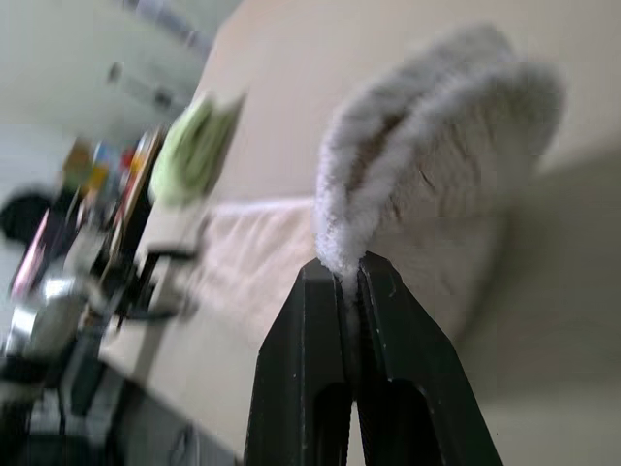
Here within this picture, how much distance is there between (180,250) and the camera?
0.468 meters

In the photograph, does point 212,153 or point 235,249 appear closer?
point 235,249

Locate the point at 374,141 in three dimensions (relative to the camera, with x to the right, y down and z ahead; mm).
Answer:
(16, -21, 87)

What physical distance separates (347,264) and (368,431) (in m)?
0.031

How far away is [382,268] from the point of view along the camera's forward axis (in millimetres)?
78

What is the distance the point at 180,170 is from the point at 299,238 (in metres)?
0.297

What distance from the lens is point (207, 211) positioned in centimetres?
50.2

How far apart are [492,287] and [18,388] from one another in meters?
0.456

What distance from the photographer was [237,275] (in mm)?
356

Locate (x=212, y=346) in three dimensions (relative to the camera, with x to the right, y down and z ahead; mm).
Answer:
(-85, 106, 355)

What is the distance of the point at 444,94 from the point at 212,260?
354 millimetres

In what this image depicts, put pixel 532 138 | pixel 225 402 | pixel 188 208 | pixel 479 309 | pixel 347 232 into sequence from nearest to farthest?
pixel 347 232, pixel 532 138, pixel 479 309, pixel 225 402, pixel 188 208

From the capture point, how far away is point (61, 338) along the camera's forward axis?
1.289 ft

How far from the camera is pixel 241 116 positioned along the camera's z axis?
0.540 meters

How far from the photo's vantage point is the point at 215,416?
309mm

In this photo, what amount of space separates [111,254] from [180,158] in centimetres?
16.7

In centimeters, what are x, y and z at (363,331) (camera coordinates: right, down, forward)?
(1.1, 1.8, 7.0)

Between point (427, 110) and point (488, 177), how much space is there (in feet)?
0.154

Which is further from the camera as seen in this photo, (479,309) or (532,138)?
(479,309)

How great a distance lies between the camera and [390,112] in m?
0.088

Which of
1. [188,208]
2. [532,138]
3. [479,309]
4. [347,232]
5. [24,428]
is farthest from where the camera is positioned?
[188,208]

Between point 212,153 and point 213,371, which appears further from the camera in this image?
point 212,153

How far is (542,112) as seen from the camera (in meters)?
0.108
